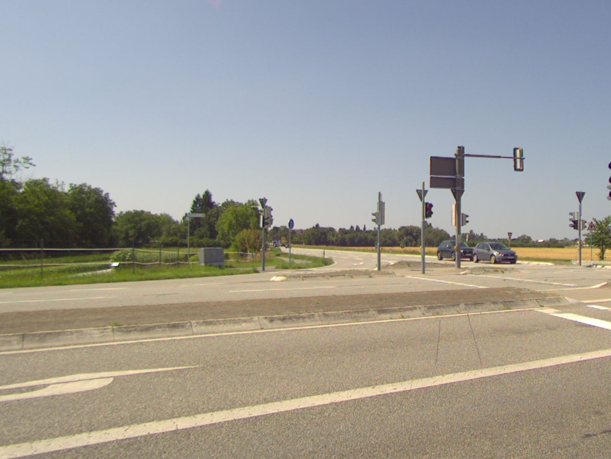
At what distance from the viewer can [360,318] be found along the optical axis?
8.62 metres

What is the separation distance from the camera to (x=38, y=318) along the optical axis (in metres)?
7.84

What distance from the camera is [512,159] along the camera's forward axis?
30879mm

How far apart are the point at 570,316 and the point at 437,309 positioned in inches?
90.3

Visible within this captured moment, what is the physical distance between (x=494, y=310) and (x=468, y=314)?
66 cm

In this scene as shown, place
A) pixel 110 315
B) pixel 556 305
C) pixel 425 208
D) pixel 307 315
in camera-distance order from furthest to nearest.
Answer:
pixel 425 208, pixel 556 305, pixel 307 315, pixel 110 315

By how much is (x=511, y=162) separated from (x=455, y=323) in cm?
2545

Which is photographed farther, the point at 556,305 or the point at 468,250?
the point at 468,250

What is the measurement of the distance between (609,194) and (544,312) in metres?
6.56

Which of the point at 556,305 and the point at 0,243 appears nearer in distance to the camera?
the point at 556,305

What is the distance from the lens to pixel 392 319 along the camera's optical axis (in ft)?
27.8

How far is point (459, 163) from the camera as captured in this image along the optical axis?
28850 millimetres

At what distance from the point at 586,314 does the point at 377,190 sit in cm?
1841

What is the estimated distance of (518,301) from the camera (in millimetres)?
10368

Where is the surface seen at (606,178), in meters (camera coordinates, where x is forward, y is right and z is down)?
(13.63, 8.23, -1.36)

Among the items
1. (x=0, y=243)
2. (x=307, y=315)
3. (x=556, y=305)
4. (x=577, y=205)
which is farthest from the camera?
(x=0, y=243)

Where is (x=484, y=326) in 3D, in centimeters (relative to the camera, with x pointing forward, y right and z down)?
(777, 270, 141)

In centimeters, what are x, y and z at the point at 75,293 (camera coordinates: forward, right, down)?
(1329, -529, 143)

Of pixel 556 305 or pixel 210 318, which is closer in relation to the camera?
pixel 210 318

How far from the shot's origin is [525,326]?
7797 mm

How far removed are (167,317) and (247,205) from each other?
69.3 metres

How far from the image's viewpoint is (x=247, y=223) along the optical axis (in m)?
76.3

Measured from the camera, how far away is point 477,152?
29.1 m
